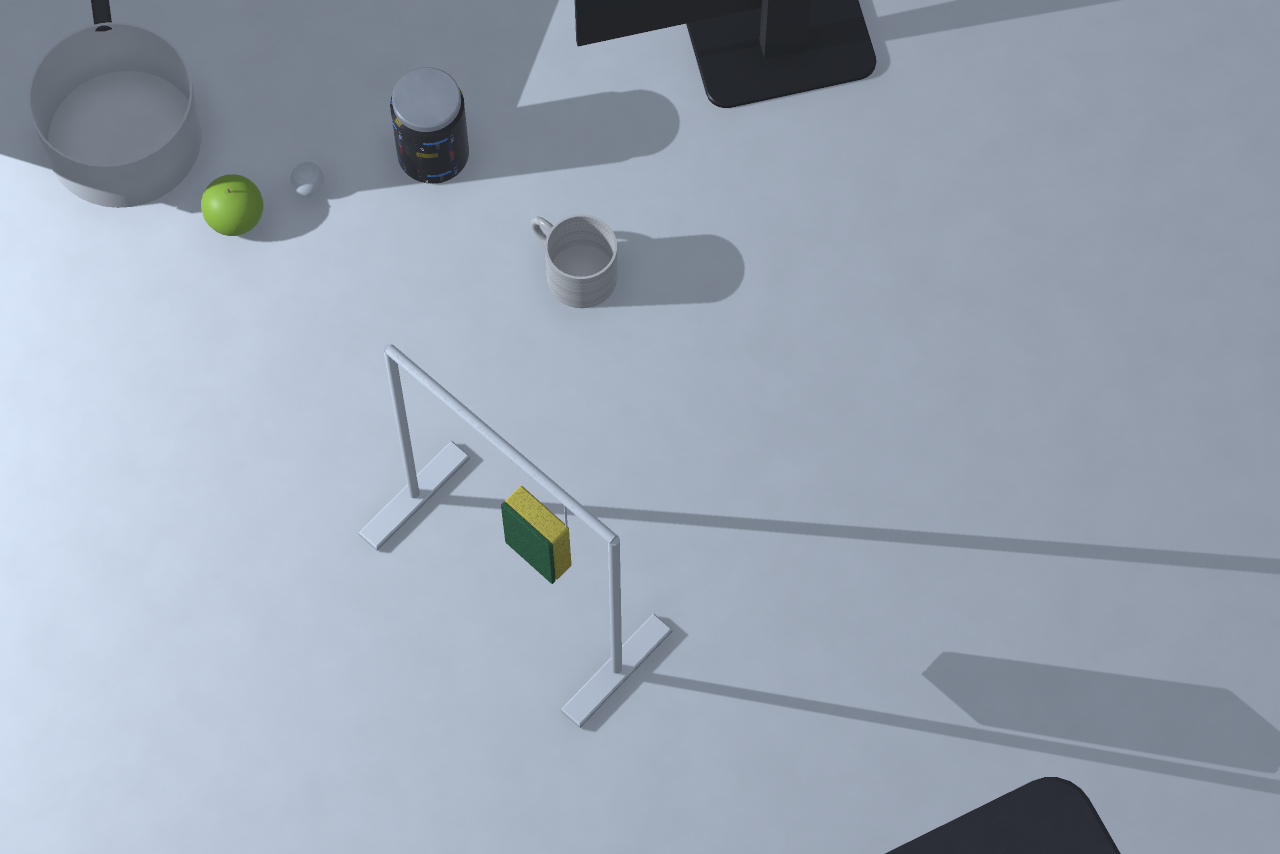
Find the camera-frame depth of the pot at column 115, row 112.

~4.10 m

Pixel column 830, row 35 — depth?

~4.14 m

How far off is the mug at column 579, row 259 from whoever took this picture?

~4.02 m

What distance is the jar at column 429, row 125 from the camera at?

~3.93 m

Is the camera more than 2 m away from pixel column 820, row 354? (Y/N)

Y

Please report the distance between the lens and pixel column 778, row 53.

~4.12 m

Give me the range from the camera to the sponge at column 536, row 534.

~3.52 m

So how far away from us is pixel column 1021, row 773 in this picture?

~3.77 m

